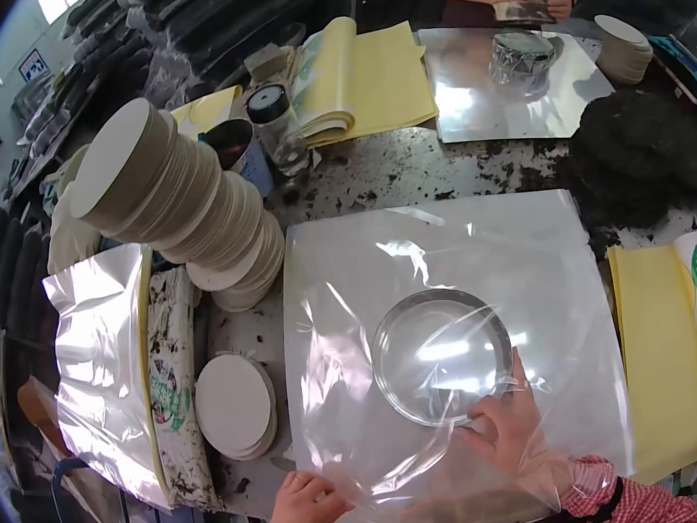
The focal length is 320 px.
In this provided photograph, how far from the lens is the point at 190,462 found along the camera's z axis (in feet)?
1.360

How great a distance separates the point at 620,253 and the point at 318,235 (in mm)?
506

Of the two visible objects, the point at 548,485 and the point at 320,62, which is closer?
the point at 548,485

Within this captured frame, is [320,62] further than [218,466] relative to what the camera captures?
Yes

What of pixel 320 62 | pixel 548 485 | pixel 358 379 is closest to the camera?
pixel 548 485

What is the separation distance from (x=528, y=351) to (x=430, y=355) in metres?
0.143

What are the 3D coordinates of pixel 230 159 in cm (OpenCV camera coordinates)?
(-21.2, -17.1, 51.4)

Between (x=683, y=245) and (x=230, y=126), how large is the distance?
95.3 cm

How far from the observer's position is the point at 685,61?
1.293ft

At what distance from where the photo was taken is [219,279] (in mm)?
459

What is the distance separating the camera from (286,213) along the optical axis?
1.999 feet

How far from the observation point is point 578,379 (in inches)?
13.37

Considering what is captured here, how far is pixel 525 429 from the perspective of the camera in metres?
0.278

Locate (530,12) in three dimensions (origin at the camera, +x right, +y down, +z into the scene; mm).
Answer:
(376, -600, 500)

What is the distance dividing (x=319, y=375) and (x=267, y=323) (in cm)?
14.8

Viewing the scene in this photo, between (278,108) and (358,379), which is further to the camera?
(278,108)

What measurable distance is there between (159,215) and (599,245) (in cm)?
64.6

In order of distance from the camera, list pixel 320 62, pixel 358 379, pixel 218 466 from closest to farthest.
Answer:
pixel 358 379 → pixel 218 466 → pixel 320 62

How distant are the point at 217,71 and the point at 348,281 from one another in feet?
4.575

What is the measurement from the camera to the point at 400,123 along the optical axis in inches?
25.00

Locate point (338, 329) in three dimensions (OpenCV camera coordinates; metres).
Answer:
(-0.015, 0.092, 0.438)

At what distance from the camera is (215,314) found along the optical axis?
1.852ft

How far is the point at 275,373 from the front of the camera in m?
0.486
